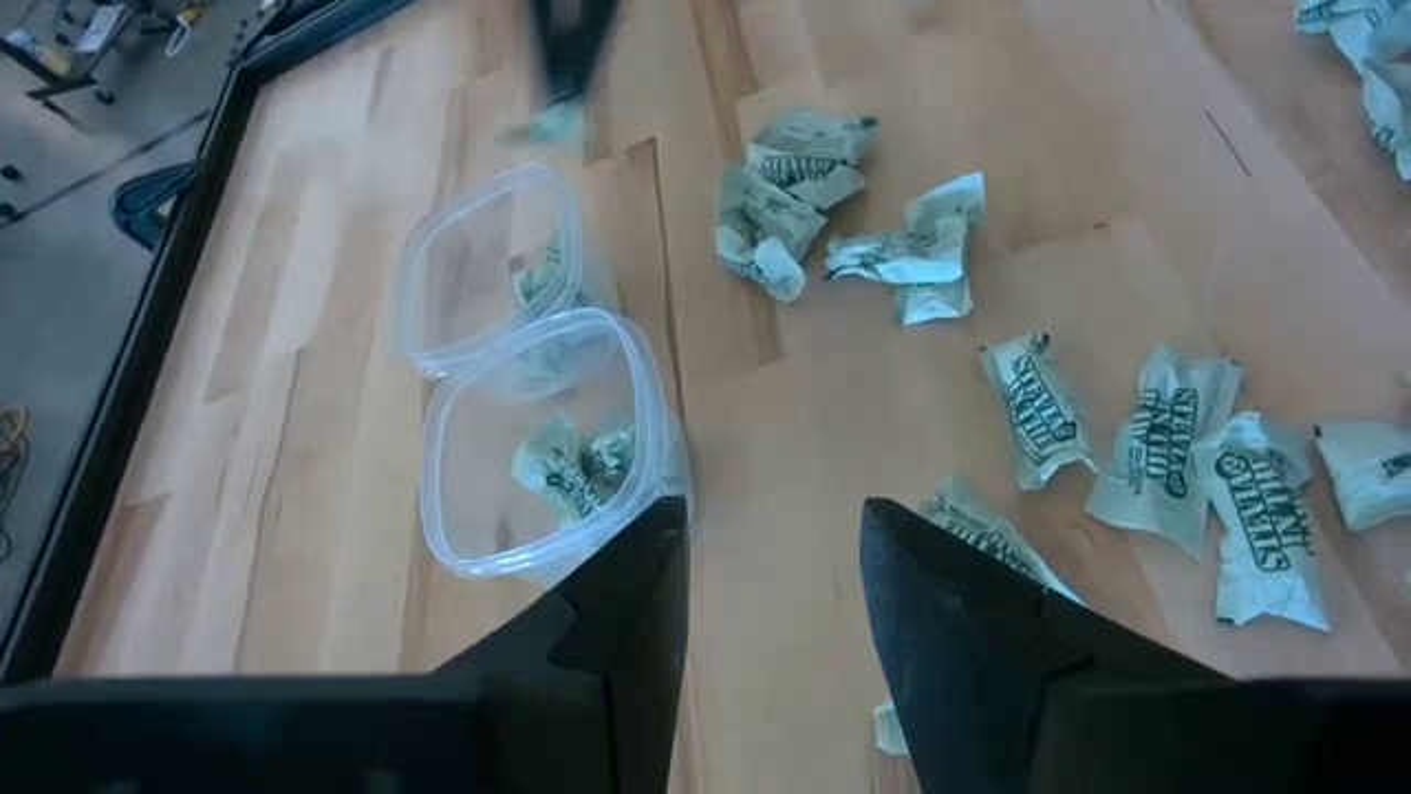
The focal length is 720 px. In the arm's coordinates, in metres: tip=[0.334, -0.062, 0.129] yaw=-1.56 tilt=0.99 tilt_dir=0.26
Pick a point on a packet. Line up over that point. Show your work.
Packet: pixel (1149, 497)
Spot straight below the gripper: (899, 693)
Gap right in the image: about 0.077 m
Gap up in the image: about 0.042 m
Image right, in the arm's axes = (cos(yaw), sin(yaw)) = (cos(-1.56), sin(-1.56)) = (0.011, -1.000)
Image up, in the arm's axes = (-sin(yaw), cos(yaw)) = (1.000, 0.011)
Move = gap right * image right + gap up * image up = 0.077 * (0.011, -1.000) + 0.042 * (1.000, 0.011) = (0.043, -0.077) m
Goal = tip + move = (0.334, -0.062) + (0.043, -0.077) = (0.377, -0.139) m
Length of the move = sqrt(0.043^2 + (-0.077)^2) = 0.088 m
Lined up to begin with (within 0.02 m)? 0.088 >= 0.02, so no
